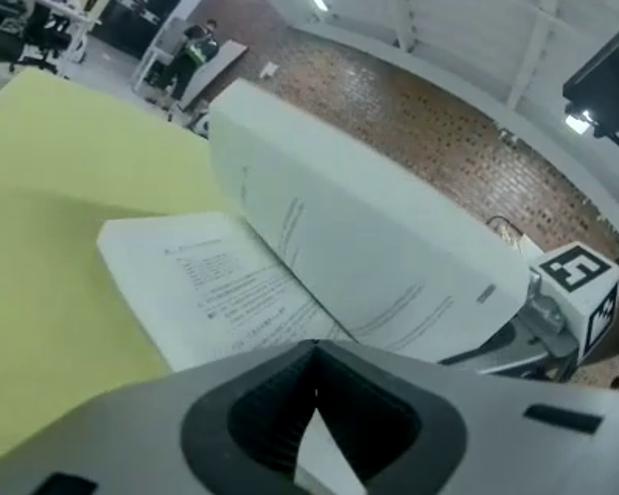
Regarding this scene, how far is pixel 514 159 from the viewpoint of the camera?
165.0 centimetres

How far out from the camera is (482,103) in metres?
1.733

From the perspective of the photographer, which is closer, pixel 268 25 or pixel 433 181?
pixel 433 181

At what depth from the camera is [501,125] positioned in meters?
1.667

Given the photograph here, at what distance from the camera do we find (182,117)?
9.594ft

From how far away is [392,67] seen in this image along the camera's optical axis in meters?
2.140

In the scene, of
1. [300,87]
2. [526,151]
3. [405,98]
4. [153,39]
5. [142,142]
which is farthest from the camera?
[153,39]

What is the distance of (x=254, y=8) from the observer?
3168mm

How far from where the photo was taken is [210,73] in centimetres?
319.0

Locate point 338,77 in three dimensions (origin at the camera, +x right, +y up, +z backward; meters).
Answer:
(0.355, 2.080, -2.446)

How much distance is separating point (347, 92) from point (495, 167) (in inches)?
70.55

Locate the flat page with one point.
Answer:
(223,282)

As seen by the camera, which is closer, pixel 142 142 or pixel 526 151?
pixel 142 142

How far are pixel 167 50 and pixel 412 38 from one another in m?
6.123

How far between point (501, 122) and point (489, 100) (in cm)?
26.3

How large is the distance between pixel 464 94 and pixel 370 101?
99.2 centimetres

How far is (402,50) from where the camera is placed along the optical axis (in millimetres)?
2080

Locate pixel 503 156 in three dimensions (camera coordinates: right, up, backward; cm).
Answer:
(177.9, 79.7, -169.7)
